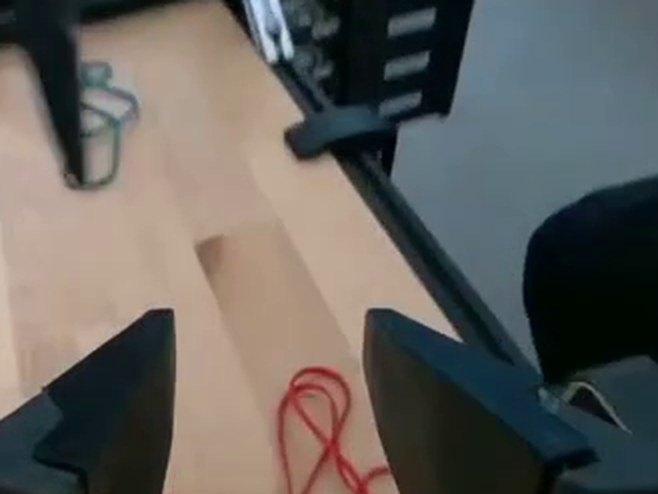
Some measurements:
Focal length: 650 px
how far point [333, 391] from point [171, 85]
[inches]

9.6 in.

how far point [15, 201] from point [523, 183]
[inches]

52.4 in.

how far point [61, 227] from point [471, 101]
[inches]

60.3 in.

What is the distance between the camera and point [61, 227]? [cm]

32.8 cm.

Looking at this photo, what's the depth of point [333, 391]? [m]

0.269 m.

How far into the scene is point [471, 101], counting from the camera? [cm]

173.2 cm.

